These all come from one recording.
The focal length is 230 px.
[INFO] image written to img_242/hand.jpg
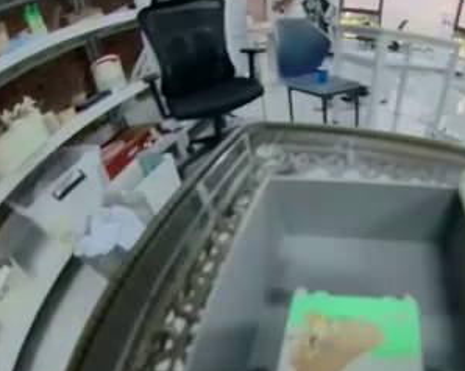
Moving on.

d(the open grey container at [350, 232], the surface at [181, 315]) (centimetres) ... 14.5
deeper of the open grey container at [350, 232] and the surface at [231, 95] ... surface at [231, 95]
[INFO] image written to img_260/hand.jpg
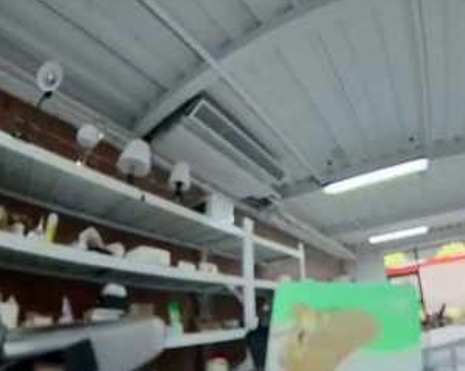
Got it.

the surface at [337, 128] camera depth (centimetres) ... 236.6
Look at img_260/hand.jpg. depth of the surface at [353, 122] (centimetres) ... 224.8
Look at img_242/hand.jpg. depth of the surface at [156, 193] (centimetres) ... 141.7
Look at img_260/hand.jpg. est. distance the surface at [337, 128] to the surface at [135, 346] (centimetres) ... 260.8
